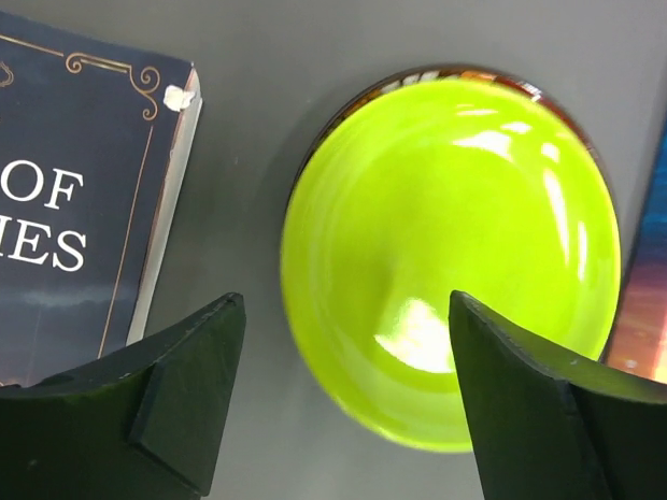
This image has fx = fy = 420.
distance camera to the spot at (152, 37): 16.7 cm
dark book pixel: (68, 205)
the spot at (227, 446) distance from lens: 17.8 cm
